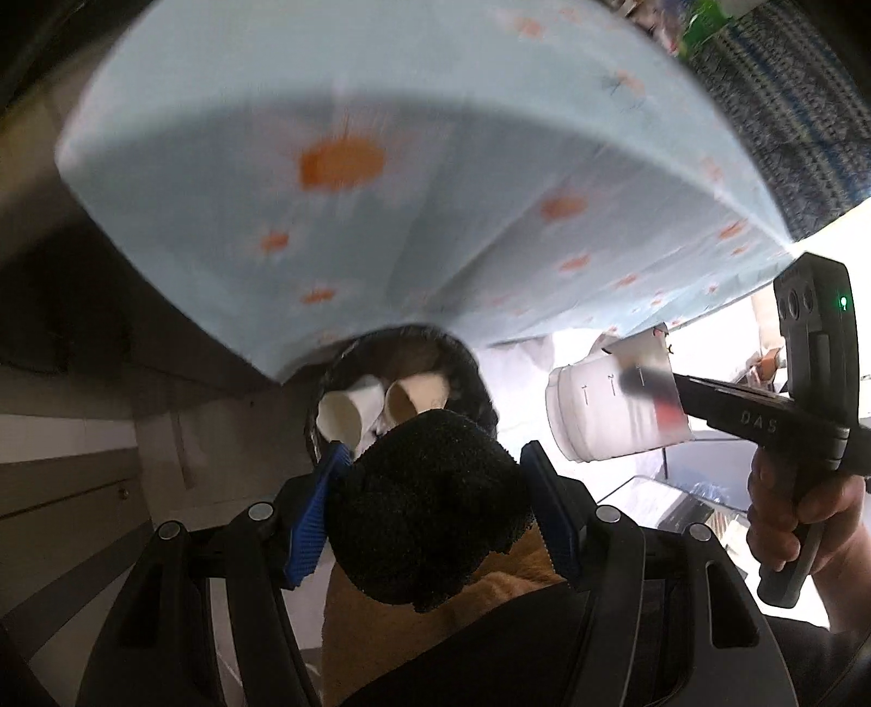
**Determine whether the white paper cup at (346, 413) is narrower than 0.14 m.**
yes

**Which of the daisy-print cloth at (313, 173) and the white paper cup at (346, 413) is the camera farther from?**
white paper cup

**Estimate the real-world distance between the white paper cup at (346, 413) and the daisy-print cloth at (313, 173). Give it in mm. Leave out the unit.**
329

